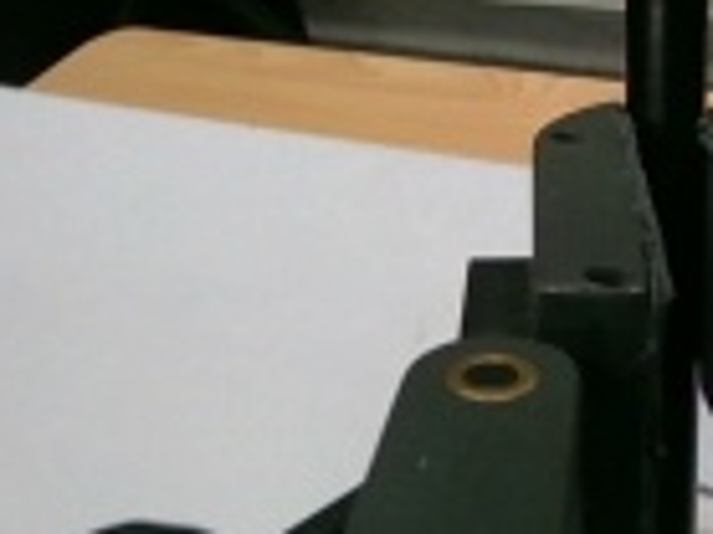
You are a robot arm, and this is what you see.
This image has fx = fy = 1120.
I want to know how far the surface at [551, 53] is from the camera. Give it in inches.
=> I'd estimate 66 in.
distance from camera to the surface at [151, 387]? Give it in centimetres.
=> Estimated at 41 cm.
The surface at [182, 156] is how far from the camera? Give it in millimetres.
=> I'd say 530 mm.
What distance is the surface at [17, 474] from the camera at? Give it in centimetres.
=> About 40 cm from the camera.
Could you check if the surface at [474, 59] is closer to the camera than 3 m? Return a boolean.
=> True
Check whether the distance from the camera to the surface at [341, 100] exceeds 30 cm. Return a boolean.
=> True
